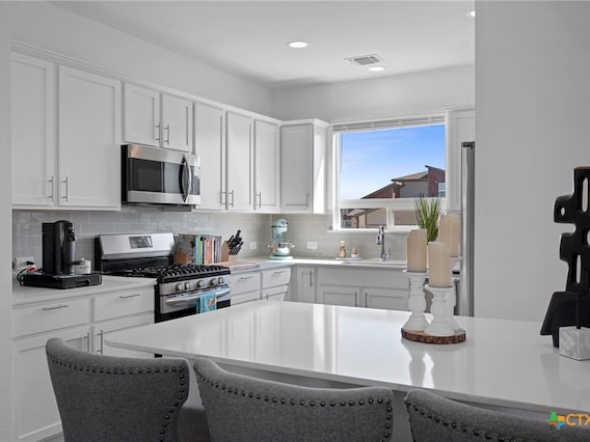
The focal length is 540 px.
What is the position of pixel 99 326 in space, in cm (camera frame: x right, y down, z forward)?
(-115, 62, 322)

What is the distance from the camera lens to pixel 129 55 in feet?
14.1

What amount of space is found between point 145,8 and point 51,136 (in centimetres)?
112

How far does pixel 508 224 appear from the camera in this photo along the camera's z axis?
2.94 metres

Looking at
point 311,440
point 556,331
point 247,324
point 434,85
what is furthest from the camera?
point 434,85

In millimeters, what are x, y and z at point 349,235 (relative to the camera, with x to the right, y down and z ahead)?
(573, 147, 5707)

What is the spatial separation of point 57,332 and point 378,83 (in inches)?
152

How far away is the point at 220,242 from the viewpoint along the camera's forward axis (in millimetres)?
5089

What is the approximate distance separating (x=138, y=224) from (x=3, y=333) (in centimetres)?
196

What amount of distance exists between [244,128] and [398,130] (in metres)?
1.57

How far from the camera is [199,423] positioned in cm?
168

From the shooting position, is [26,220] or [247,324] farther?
[26,220]

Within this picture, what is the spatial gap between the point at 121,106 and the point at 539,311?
2959mm

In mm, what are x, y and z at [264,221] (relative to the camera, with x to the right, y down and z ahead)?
(-339, 6, 6037)

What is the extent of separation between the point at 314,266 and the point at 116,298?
7.37 feet

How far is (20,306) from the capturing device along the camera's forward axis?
280 cm

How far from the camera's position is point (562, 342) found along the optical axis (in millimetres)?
1554

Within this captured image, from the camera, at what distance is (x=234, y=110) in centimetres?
492

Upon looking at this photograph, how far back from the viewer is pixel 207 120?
4606 mm

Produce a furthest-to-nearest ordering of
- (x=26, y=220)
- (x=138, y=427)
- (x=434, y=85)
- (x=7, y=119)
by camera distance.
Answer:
(x=434, y=85) > (x=26, y=220) > (x=7, y=119) > (x=138, y=427)

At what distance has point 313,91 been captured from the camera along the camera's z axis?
19.3ft

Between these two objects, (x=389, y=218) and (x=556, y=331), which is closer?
(x=556, y=331)

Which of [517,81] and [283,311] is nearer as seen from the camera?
[283,311]
